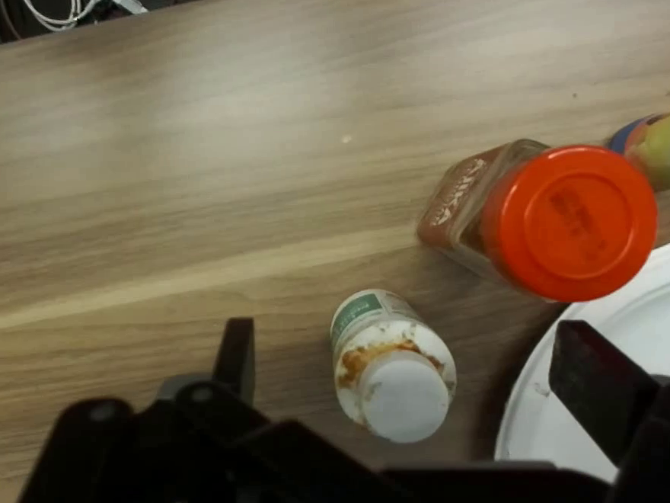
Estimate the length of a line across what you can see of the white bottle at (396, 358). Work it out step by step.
Real span ≈ 4.0 cm
Edges: (344, 411), (428, 327)
Apparent span = √((428 - 344)² + (411 - 327)²) = 119 px
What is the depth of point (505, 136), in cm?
25.5
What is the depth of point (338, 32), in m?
0.25
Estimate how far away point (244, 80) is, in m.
0.26
